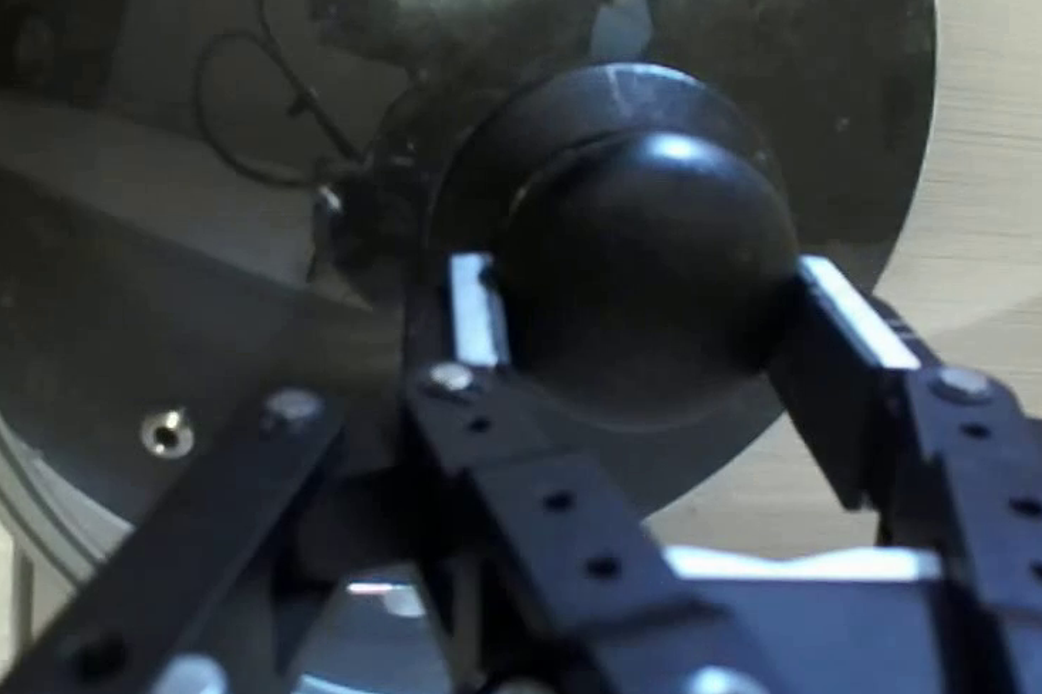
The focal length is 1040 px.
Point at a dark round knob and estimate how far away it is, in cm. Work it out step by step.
Location: (646, 242)
Opposite edges: (645, 132), (645, 427)
Size in pixels = 427 − 132 = 295 px
True size ≈ 4.3 cm
Depth = focal length × true size / size in pixels = 1040 × 4.3 / 295 = 15.2 cm
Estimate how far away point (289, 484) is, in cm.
10.5
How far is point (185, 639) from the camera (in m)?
0.09
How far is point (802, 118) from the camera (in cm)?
20.9
